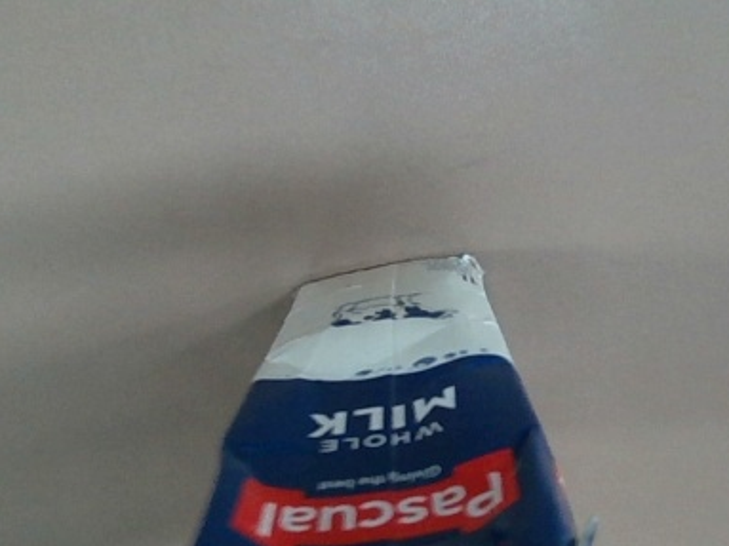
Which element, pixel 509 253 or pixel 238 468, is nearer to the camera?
pixel 238 468

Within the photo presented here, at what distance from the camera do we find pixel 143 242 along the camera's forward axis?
0.974ft

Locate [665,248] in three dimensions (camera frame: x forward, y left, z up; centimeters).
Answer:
(29.9, -12.5, 1.0)

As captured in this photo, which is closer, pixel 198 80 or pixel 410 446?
pixel 410 446

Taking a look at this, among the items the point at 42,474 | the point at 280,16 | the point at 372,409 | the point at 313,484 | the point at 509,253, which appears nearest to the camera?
the point at 313,484

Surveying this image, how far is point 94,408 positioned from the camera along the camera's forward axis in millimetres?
314

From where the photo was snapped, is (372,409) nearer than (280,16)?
Yes

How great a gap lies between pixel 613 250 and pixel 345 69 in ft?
0.424

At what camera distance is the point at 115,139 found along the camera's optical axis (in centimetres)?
28.7

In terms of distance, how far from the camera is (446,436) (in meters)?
0.158

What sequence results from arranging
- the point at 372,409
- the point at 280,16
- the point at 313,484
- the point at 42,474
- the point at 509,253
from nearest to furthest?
1. the point at 313,484
2. the point at 372,409
3. the point at 280,16
4. the point at 509,253
5. the point at 42,474

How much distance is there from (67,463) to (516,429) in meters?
0.233

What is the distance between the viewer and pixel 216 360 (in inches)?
12.18

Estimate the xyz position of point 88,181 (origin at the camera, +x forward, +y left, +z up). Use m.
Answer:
(0.291, 0.104, 0.034)

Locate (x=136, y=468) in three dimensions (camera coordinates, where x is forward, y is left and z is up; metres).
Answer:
(0.321, 0.098, -0.085)

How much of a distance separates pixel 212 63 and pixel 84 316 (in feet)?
0.368

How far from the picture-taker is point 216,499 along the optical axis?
0.148 m

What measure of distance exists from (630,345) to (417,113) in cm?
13.4

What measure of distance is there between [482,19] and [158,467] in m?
0.226

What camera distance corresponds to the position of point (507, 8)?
277mm

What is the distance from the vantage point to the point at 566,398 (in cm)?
31.5

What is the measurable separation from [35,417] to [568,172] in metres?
0.241

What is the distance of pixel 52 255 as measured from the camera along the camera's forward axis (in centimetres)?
29.8
